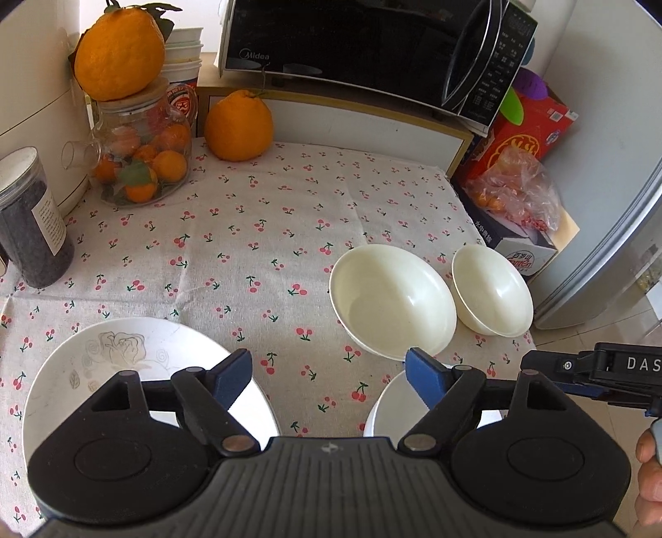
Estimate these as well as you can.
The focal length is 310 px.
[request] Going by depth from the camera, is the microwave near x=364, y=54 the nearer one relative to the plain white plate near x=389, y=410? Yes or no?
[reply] no
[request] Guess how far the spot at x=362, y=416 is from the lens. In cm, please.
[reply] about 22.6 cm
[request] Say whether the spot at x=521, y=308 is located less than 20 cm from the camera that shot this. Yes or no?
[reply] no
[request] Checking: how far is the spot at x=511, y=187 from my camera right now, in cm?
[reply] about 61.7 cm
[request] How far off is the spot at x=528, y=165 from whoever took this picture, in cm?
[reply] about 59.5 cm
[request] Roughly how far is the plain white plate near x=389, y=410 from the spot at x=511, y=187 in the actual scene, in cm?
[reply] about 65.5 cm
